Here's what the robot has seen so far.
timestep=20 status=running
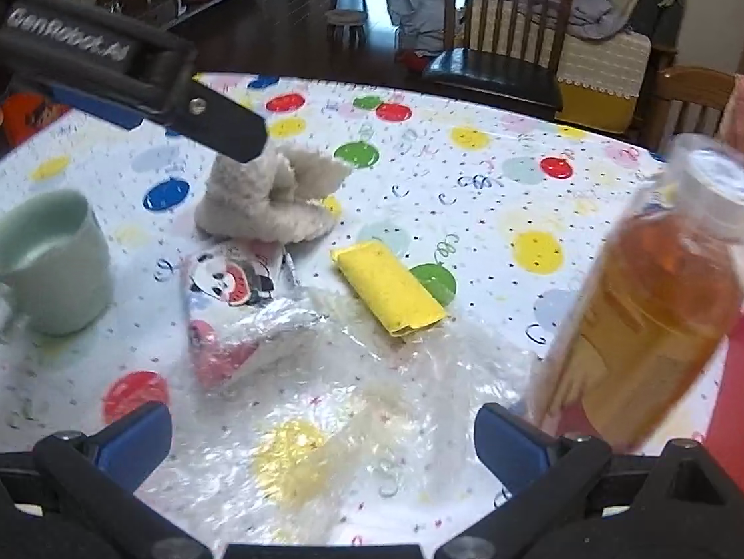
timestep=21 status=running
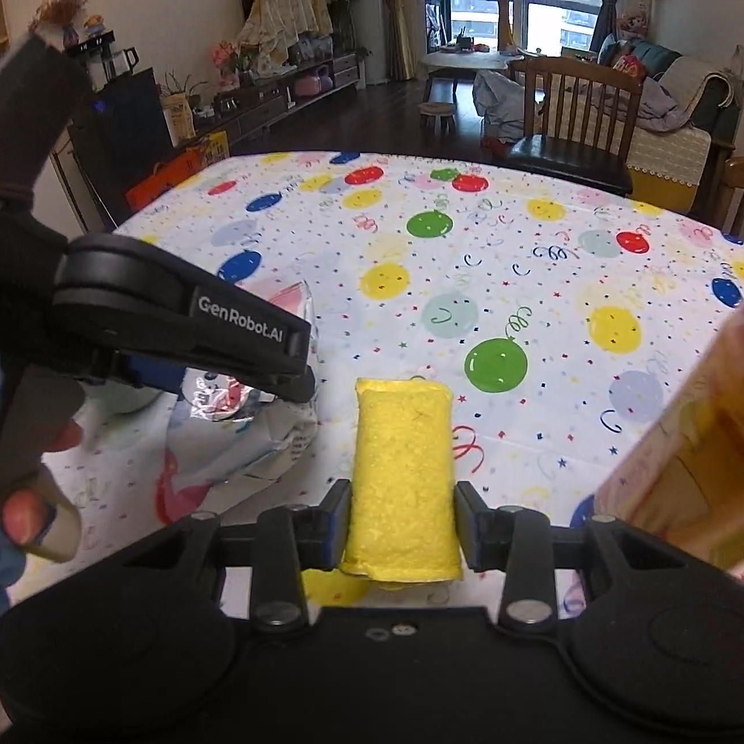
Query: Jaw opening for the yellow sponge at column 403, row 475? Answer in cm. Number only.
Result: 3.4
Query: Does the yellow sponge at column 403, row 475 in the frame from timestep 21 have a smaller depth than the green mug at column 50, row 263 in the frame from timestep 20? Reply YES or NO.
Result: YES.
